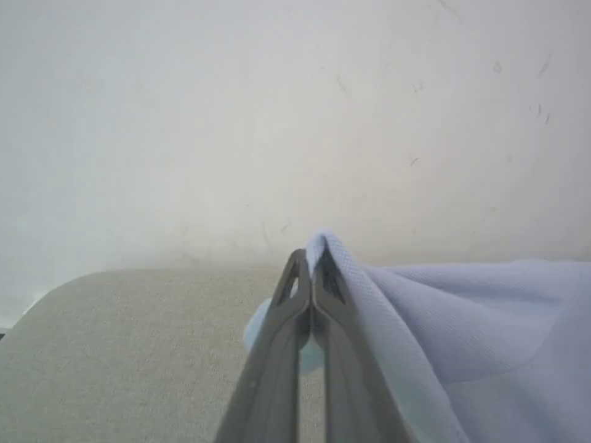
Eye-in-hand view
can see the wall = true
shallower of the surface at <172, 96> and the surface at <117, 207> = surface at <172, 96>
